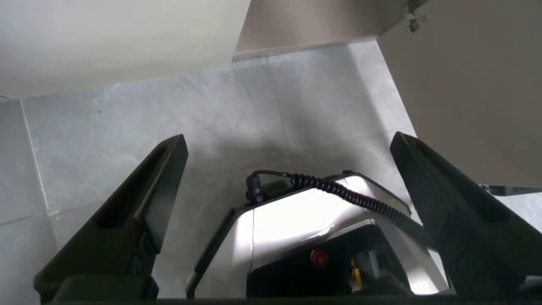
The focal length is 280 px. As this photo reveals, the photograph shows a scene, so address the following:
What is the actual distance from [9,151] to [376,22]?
789 millimetres

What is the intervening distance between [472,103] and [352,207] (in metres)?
0.29

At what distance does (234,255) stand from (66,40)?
37.2 centimetres

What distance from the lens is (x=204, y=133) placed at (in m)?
0.65

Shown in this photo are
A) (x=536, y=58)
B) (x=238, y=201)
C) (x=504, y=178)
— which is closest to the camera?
(x=536, y=58)

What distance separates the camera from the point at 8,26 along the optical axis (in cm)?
28.9

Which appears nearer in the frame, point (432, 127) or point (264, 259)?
point (264, 259)

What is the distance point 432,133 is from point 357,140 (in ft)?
0.65

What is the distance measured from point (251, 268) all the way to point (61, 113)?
1.675 feet

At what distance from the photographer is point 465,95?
495mm

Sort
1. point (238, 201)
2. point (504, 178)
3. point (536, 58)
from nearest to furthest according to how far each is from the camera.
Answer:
point (536, 58), point (504, 178), point (238, 201)

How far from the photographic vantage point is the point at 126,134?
0.61 m

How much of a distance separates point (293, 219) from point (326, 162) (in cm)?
31.5

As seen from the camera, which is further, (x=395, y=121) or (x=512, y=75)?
(x=395, y=121)

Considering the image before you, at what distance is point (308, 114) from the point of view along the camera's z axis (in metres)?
0.72

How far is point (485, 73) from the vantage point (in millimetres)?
449

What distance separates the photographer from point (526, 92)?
1.342ft

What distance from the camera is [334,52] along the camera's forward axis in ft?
2.44

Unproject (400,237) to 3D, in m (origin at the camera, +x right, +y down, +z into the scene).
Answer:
(0.247, 0.152, 0.512)

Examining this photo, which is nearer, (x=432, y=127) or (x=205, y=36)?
(x=205, y=36)

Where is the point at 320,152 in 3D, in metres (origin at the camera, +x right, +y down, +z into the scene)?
(0.134, -0.012, 0.730)

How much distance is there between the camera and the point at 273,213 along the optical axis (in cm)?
44.4

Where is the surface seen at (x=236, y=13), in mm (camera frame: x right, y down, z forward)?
(-46, -199, 377)
